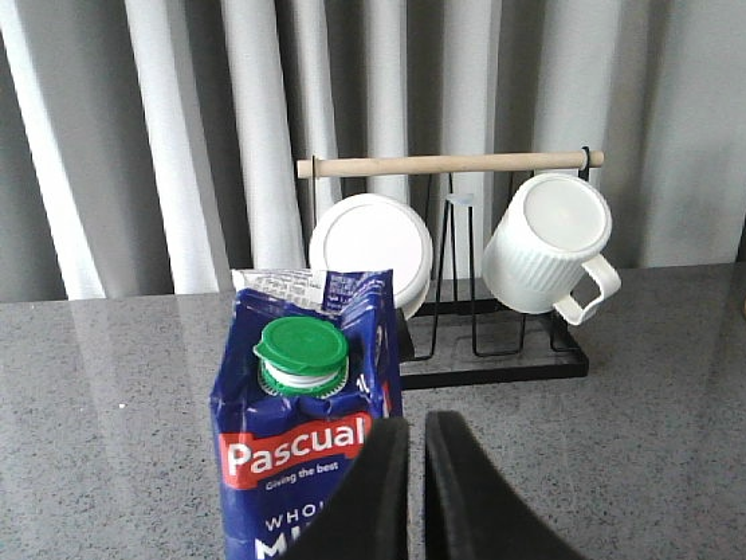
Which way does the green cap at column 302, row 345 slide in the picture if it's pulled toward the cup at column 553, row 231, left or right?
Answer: right
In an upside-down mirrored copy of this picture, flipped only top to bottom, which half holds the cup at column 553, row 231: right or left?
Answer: right
